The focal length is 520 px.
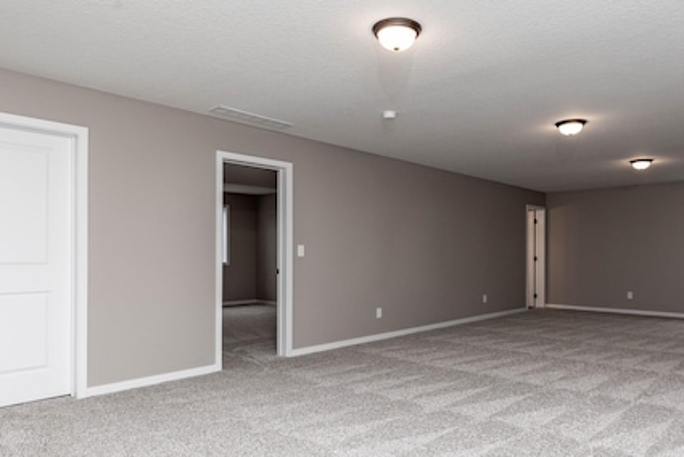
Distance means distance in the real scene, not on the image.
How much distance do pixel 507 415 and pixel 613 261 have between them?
715 cm

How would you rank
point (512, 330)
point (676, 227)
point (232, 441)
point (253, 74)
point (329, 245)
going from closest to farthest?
point (232, 441)
point (253, 74)
point (329, 245)
point (512, 330)
point (676, 227)

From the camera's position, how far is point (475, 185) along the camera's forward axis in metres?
8.48

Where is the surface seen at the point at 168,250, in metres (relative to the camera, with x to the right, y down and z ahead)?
(-1.53, 0.20, 4.71)

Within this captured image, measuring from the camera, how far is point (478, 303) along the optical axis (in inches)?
331

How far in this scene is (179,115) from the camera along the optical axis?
15.9 ft

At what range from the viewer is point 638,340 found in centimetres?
638

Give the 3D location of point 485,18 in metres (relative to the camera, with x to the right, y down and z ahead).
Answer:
(0.81, -1.17, 2.93)

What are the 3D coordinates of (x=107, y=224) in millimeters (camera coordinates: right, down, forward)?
(-1883, -23, 4323)

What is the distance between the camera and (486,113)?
481 centimetres

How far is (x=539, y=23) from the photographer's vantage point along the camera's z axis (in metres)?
2.97

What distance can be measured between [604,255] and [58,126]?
8.99 meters

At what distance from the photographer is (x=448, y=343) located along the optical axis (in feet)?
20.5

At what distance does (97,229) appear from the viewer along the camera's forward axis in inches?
168

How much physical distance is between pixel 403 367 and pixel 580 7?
3.41 metres

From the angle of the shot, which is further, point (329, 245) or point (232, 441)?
point (329, 245)

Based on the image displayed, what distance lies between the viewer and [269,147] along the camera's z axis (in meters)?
5.52

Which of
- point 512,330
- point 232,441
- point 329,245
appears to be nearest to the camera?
point 232,441

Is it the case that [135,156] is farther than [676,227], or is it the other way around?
[676,227]

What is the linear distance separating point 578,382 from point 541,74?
2564 millimetres

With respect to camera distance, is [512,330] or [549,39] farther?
[512,330]

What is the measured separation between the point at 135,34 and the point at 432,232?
201 inches

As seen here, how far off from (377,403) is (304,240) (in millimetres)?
2404
